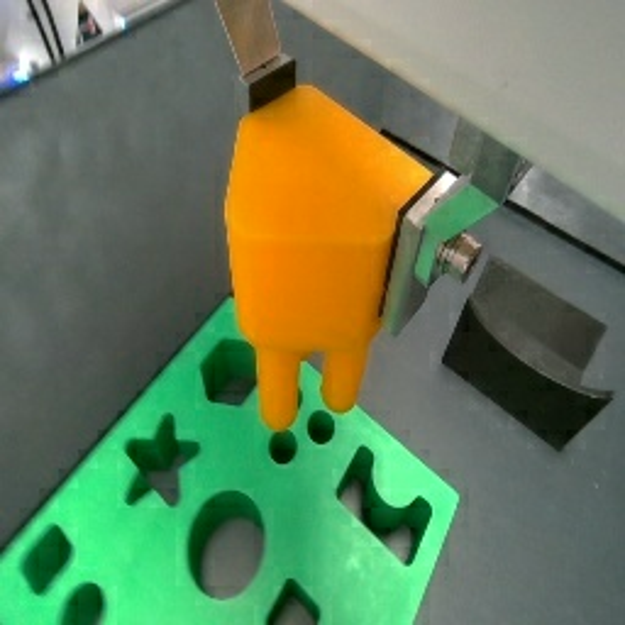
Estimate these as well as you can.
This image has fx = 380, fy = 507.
1. Need depth of the surface at (450, 230) from the camera. [millimeters] Roughly is fine. Say it as you would aloud.
one hundred four millimetres
2. How far are the surface at (611, 267) and the surface at (125, 262) from each other in millimeters? Roughly is fine. Say it as you would aloud.
five hundred forty-nine millimetres
3. Range to the surface at (177, 198) in millimeters? Roughly is fine. Say it as you would aloud.
three hundred eighty millimetres
